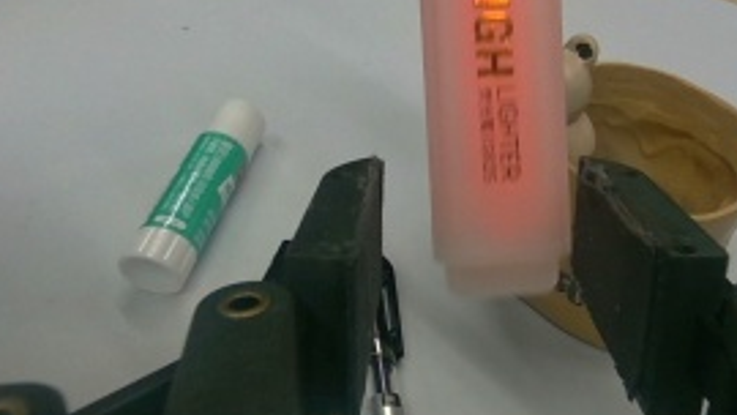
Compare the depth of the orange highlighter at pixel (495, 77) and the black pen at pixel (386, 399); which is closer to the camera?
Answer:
The orange highlighter is nearer.
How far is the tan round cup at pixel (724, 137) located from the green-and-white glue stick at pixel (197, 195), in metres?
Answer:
Approximately 0.199 metres.
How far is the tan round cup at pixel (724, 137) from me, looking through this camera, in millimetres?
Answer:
Looks like 197 millimetres.
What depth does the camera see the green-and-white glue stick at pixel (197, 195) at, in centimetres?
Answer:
I'd say 24.2 centimetres.
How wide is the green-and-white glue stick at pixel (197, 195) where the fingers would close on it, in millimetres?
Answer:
Probably around 25 millimetres.
